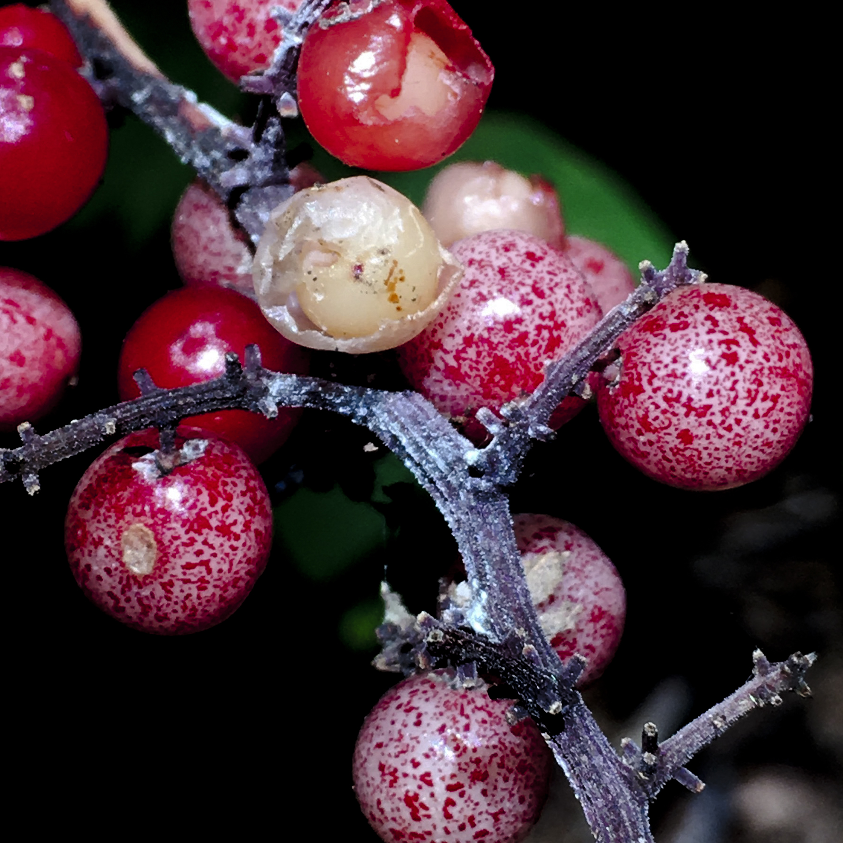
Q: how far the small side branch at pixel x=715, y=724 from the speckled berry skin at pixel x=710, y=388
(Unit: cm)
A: 0.9
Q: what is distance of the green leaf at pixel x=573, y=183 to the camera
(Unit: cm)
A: 5.4
